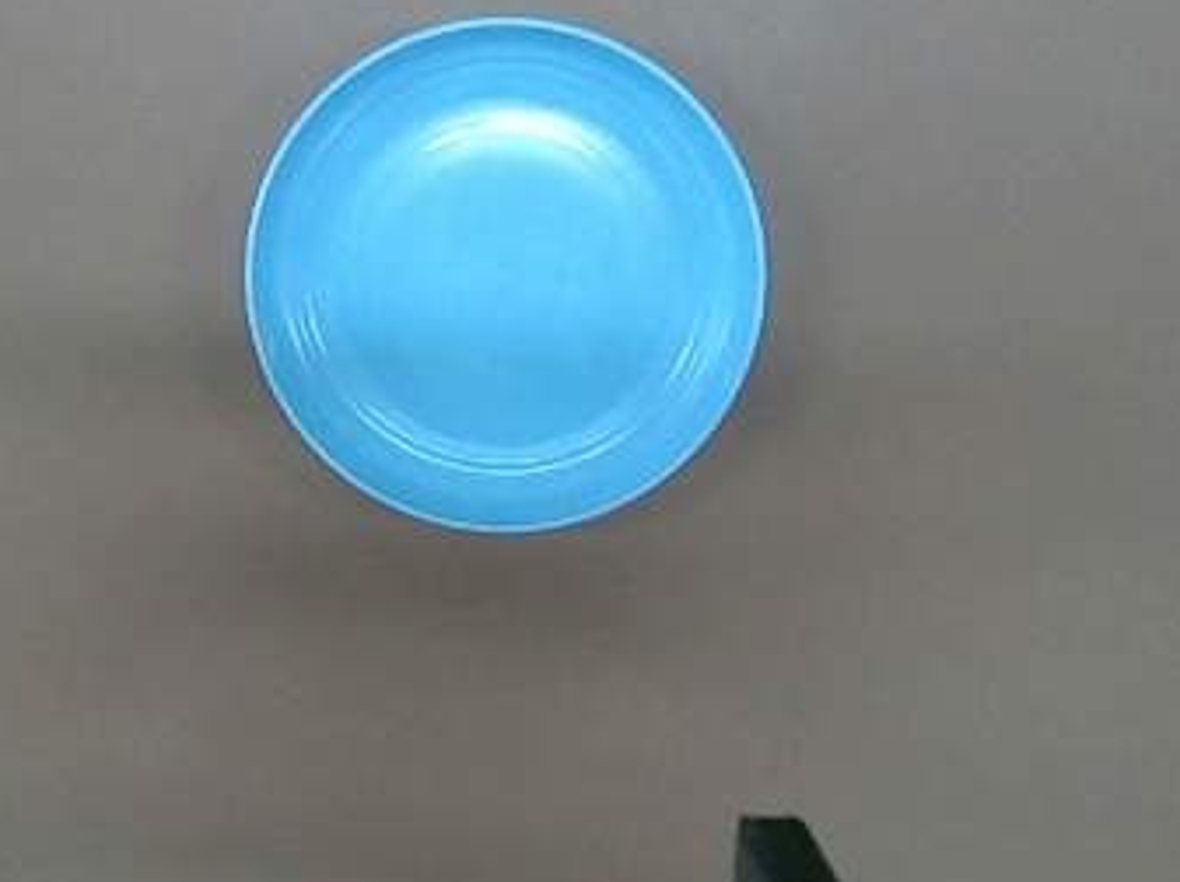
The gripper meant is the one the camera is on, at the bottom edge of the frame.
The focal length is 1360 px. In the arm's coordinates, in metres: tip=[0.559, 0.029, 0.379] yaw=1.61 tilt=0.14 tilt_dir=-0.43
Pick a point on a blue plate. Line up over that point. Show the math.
Blue plate: pixel (509, 271)
Spot straight below the gripper: (457, 288)
Gap right in the image ≈ 0.020 m
Gap up in the image ≈ 0.006 m
Image right, in the arm's axes = (cos(yaw), sin(yaw)) = (cos(1.61), sin(1.61)) = (-0.039, 0.999)
Image up, in the arm's axes = (-sin(yaw), cos(yaw)) = (-0.999, -0.039)
Move = gap right * image right + gap up * image up = 0.020 * (-0.039, 0.999) + 0.006 * (-0.999, -0.039) = (-0.007, 0.020) m
New position = tip + move = (0.559, 0.029) + (-0.007, 0.020) = (0.552, 0.049) m
Distance to move = sqrt((-0.007)^2 + 0.020^2) = 0.021 m
Already lined up (within 0.02 m)? 0.021 >= 0.02, so no
